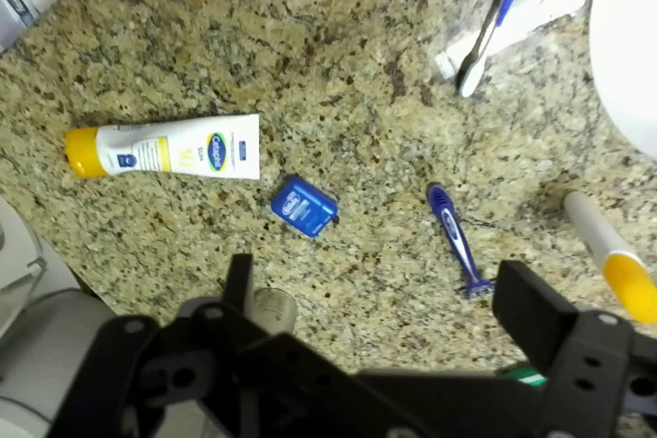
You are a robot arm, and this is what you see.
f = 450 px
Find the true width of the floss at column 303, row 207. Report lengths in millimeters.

About 52 millimeters across.

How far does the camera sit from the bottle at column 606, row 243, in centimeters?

30.2 centimeters or so.

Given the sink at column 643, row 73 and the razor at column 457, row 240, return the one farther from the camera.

The razor is farther.

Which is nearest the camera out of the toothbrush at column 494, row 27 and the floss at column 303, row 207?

Looks like the toothbrush.

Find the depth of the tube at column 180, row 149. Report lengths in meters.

Depth: 0.375 meters.

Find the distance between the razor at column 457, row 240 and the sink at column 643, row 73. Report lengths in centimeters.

The distance is about 17.3 centimeters.

